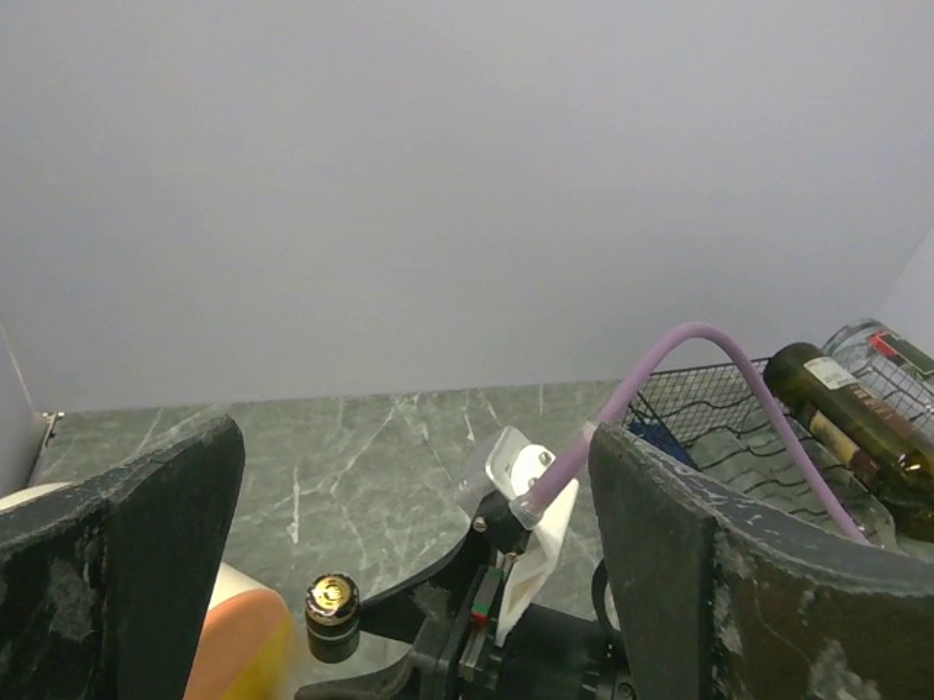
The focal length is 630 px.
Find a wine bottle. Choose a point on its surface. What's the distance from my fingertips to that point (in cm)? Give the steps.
Where the fingertips would meet: at (414, 428), depth ≈ 14.9 cm
Wine bottle: at (886, 452), depth ≈ 62.8 cm
Ahead = object depth - fingertip depth = 62.8 - 14.9 = 47.9 cm
Right of the fingertips ≈ 45.5 cm
Down from the fingertips ≈ 8.2 cm
Distance = √(ahead² + right² + down²) = √(47.9² + 45.5² + 8.2²) = 66.6 cm
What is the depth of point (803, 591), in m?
0.063
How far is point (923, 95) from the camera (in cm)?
73.7
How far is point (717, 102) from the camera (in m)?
0.693
